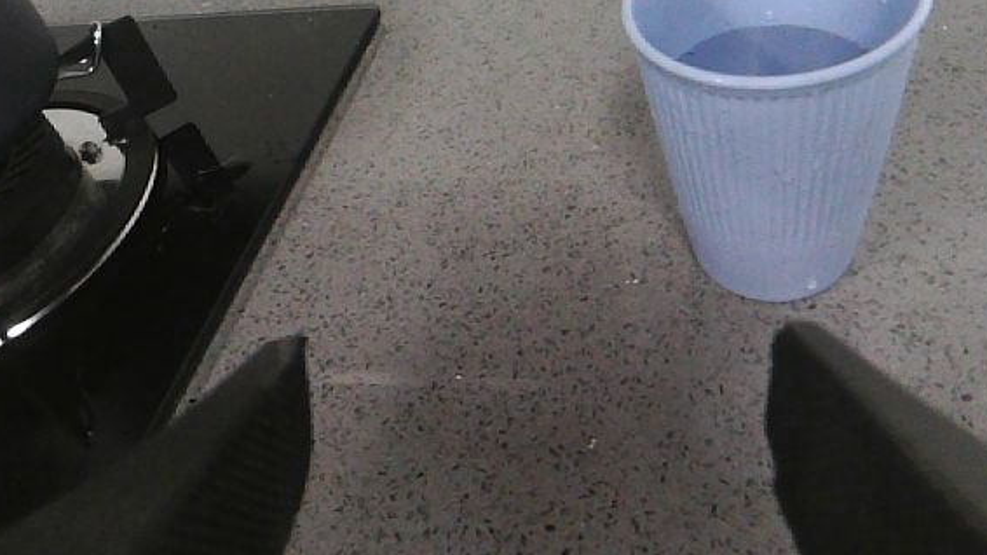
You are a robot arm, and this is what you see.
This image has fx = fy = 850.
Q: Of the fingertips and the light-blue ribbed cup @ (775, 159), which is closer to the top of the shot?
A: the light-blue ribbed cup @ (775, 159)
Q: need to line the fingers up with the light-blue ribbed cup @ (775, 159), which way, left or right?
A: right
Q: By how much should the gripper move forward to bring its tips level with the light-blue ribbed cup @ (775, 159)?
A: 4.6 inches
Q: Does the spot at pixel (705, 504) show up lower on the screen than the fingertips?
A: yes
